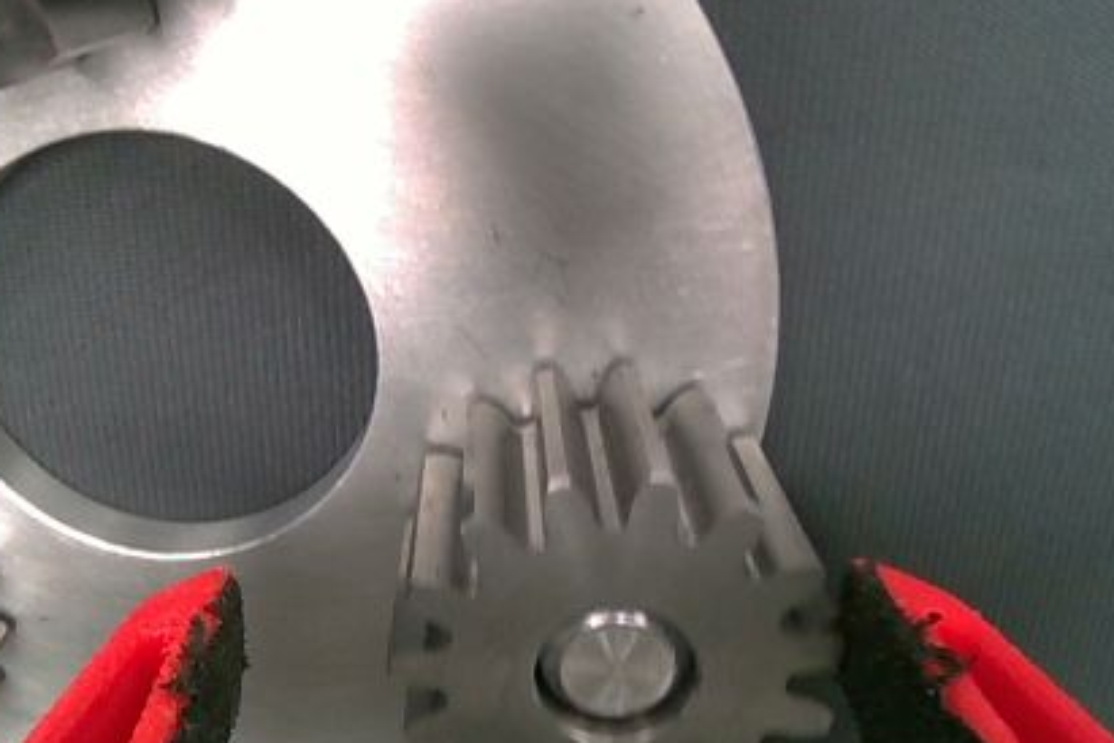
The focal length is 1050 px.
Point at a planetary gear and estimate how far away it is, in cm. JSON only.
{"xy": [611, 611], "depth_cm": 9.1}
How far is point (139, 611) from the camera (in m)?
0.09
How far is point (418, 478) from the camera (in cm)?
12.0
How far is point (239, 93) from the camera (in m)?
0.10
